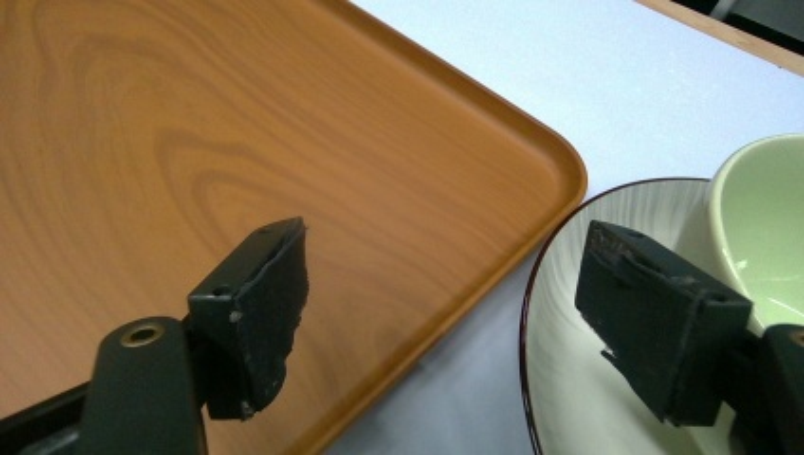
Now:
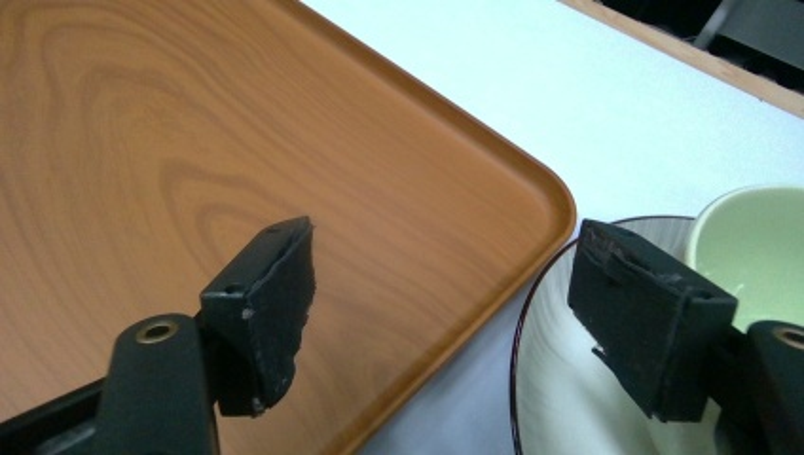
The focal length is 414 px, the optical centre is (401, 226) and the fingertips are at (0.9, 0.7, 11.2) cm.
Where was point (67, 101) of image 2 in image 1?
[59, 71]
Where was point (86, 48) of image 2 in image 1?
[78, 18]
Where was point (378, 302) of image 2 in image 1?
[380, 269]
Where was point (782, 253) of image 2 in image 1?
out of view
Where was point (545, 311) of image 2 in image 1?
[555, 278]
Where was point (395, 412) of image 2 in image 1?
[399, 376]
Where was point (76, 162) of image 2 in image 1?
[69, 131]
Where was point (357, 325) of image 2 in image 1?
[359, 291]
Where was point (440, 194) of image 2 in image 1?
[445, 161]
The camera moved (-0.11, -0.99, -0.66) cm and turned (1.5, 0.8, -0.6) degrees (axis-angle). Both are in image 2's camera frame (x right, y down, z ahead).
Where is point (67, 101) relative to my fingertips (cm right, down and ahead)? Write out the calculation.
Same point in image 1: (59, 71)
Lens distortion: small
Corrected for the turn = (59, 71) rotated by (-1.5, -0.8, 0.6) degrees = (54, 78)
Disparity in y = 78 - 101 = -23 px
Pixels from centre = 78 - 226 = -148 px
Depth = (focal length * move down - pixels from centre * move ahead) / disparity = (414 * (-0.99) - (-148) * (-0.66)) / (-23) = (-409.86 - 97.68) / (-23) = -507.54 / (-23) = 22.1 cm
Right of the camera ≈ -18.0 cm
Down from the camera ≈ -6.8 cm
From the fingertips = (right, down, depth) - fingertips = (-18.0, -6.8, 22.1) - (0.9, 0.7, 11.2) = (-18.9, -7.5, 10.9) cm
Would closing now pinch that exact spot? no
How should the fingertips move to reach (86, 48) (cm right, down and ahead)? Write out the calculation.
Same point in image 1: (78, 18)
Lens distortion: small
Corrected for the turn = (78, 18) rotated by (-1.5, -0.8, 0.6) degrees = (75, 26)
Disparity in y = 26 - 48 = -22 px
Pixels from centre = 26 - 226 = -200 px
Depth = (focal length * move down - pixels from centre * move ahead) / disparity = (414 * (-0.99) - (-200) * (-0.66)) / (-22) = (-409.86 - 132) / (-22) = -541.86 / (-22) = 24.6 cm
Right of the camera ≈ -18.9 cm
Down from the camera ≈ -10.8 cm
From the fingertips = (right, down, depth) - fingertips = (-18.9, -10.8, 24.6) - (0.9, 0.7, 11.2) = (-19.8, -11.5, 13.4) cm
Would closing now pinch that exact spot? no
